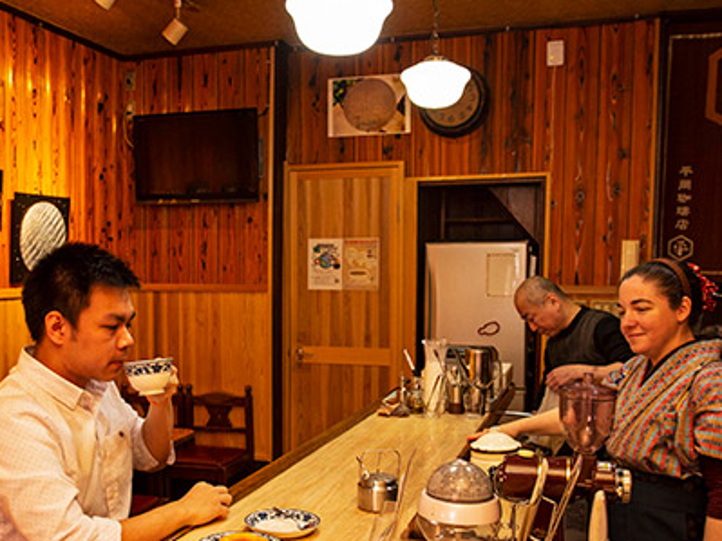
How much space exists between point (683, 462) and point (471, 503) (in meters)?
0.84

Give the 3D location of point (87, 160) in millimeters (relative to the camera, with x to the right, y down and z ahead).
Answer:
(-1969, -791, 5522)

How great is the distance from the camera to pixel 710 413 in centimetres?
203

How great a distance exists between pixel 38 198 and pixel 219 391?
6.26ft

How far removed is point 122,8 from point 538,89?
278 centimetres

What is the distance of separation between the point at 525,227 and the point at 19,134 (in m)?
3.91

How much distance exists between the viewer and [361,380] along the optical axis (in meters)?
5.74

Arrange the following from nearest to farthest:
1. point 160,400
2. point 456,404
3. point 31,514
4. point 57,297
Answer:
point 31,514, point 57,297, point 160,400, point 456,404

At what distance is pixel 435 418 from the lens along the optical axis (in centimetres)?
321

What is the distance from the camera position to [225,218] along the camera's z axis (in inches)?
230

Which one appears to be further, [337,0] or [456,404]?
[456,404]

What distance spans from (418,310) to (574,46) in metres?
2.05

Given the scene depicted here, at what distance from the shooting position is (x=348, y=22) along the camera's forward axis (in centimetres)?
257

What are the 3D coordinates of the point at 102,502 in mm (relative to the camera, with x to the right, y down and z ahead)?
(-694, 621, 1990)

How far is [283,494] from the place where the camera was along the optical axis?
2.04 meters

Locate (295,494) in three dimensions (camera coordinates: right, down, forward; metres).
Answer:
(-0.18, 0.61, 2.05)

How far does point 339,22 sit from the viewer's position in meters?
2.57

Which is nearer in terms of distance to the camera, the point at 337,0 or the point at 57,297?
the point at 57,297

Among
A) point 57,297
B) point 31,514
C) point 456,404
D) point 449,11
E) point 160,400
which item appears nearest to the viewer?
point 31,514

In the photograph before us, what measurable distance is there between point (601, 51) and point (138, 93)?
3340 mm

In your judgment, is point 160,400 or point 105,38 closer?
point 160,400

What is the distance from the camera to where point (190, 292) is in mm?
5878

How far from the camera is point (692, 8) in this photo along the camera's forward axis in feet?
17.0
